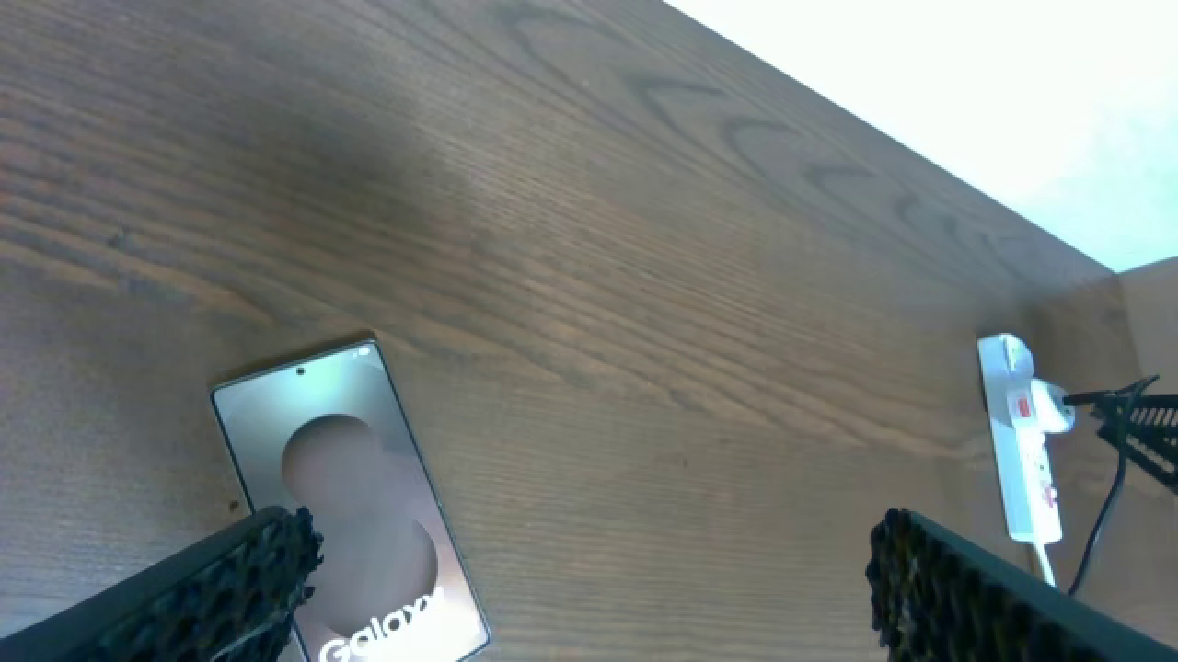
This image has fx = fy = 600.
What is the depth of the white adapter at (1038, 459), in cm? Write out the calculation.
Actual size ≈ 20.1 cm
Edge pixels: (1019, 339), (1052, 540)
Apparent size = sqrt((1052 - 1019)^2 + (540 - 339)^2) = 204 px
Depth = focal length * actual size / apparent size = 600 * 20.1 / 204 = 59.1 cm
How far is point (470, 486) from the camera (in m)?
0.319
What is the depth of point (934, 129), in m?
0.644
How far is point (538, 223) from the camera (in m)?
0.384
